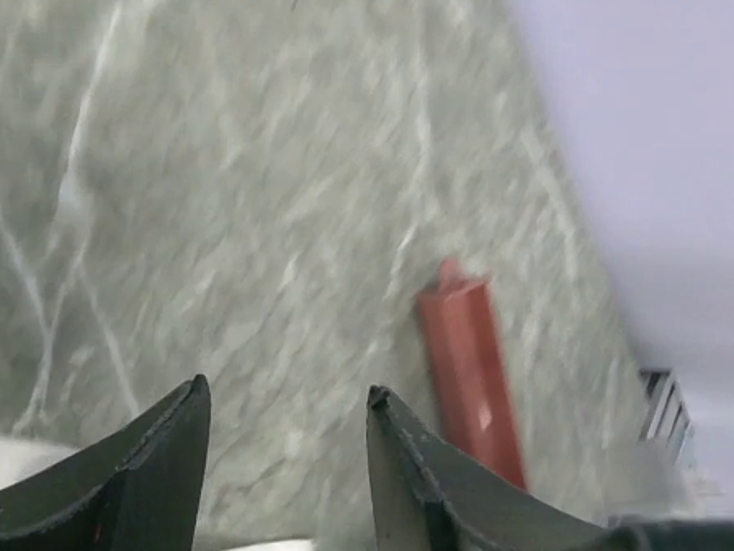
Input: Where is the long reddish-brown tray at (461, 332) left-right relative to the gripper fingers, and how far?
1. right 0.089 m
2. left 0.089 m
Output: 1. right 0.089 m
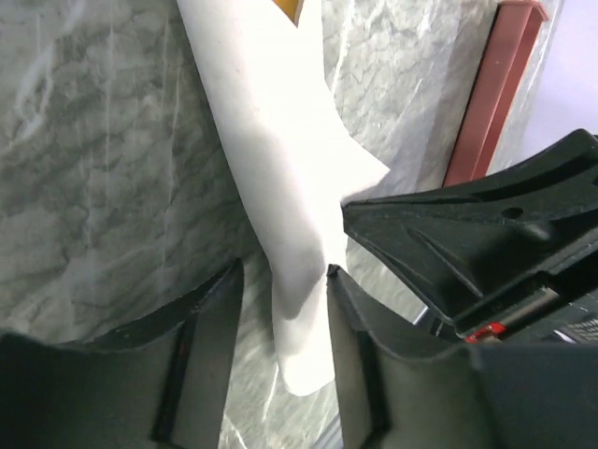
Input: Where is the long reddish-brown tray at (519, 19) left-right relative to the gripper fingers, and how far?
1. right 0.160 m
2. left 0.160 m
Output: 1. right 0.160 m
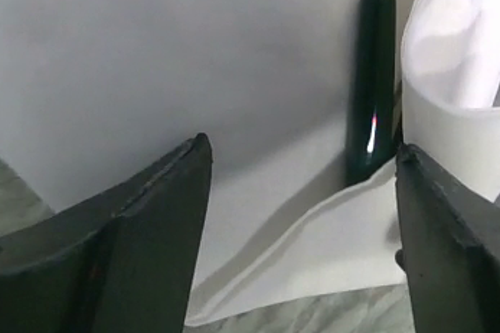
Input: Where is the thin white square paper napkin at (176, 3) left-right relative to the gripper fingers, and how far?
1. right 0.030 m
2. left 0.030 m
Output: 2. left 0.030 m
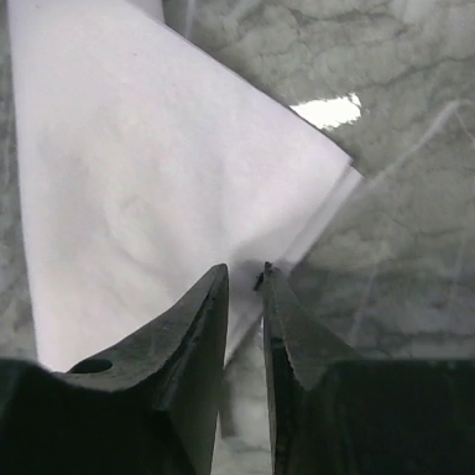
Input: Where is the white paper napkin at (165, 171) left-right relative to the gripper fingers, and how far?
1. left 0.026 m
2. right 0.026 m
Output: 1. left 0.026 m
